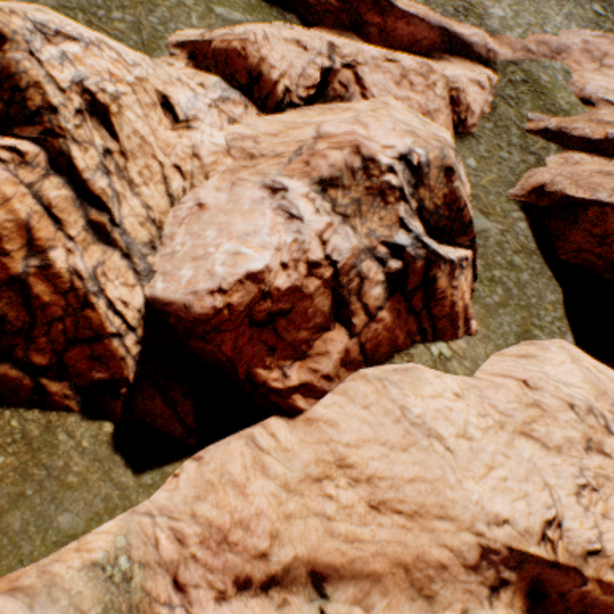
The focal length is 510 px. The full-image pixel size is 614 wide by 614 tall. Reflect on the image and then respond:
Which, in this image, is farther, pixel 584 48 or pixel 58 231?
pixel 584 48

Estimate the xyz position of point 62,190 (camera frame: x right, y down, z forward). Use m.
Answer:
(-7.58, -3.63, 14.85)

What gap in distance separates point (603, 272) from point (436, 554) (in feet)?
67.5

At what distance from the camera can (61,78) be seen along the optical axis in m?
15.1

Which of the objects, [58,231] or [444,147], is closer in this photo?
[58,231]

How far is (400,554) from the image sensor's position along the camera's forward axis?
52.0ft

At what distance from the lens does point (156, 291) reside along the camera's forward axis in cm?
1669

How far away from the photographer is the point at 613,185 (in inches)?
1146

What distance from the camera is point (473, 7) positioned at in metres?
40.9

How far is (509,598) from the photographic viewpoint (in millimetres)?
16445

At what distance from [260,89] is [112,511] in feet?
65.1

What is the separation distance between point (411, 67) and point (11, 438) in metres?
27.7

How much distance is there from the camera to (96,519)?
47.0 feet

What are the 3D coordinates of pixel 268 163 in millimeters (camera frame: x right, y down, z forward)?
(-1711, -6039, 20991)

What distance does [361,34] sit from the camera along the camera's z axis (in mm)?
33602

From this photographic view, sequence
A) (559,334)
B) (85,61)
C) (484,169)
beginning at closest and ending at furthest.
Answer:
(85,61) < (559,334) < (484,169)

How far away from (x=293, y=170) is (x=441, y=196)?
20.9ft

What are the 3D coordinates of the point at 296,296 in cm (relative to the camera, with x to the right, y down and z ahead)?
(-43, -38, 1716)

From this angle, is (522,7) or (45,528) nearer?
(45,528)

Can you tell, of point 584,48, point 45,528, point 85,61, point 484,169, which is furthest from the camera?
point 584,48

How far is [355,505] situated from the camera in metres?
16.0

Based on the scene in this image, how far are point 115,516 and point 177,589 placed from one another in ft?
8.80

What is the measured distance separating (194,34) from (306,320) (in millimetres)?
17806
